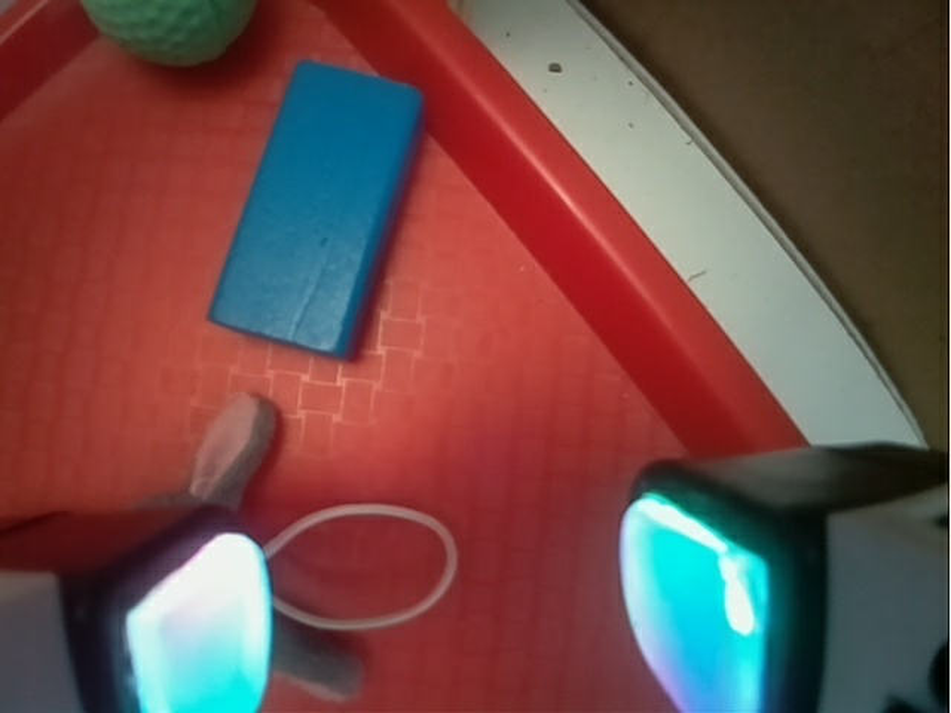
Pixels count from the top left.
the blue block camera depth: 10.1 centimetres.
depth of the ball: 9.1 centimetres.
object width the blue block: 3.0 centimetres.
range the ball seen at (x=168, y=25) to the blue block seen at (x=317, y=204): 4.6 centimetres.
